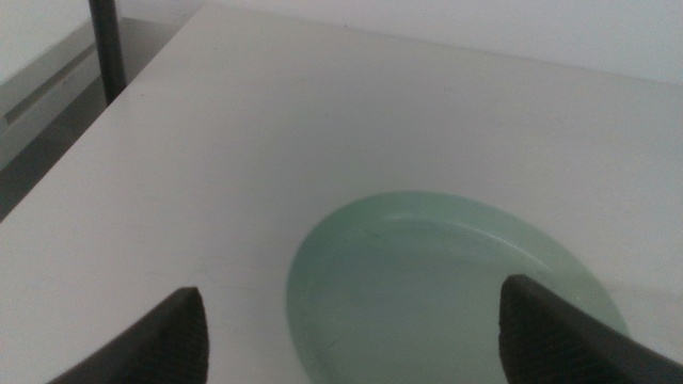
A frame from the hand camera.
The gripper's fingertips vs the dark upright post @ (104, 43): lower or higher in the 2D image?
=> lower
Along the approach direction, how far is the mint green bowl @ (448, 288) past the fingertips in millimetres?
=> around 144 mm
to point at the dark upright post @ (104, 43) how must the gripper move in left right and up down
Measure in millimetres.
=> left by 181 mm, then up by 40 mm
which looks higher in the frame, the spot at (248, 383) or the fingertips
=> the fingertips
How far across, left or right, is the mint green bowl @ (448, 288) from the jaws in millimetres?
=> right by 59 mm
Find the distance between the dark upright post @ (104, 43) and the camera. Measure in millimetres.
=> around 364 mm
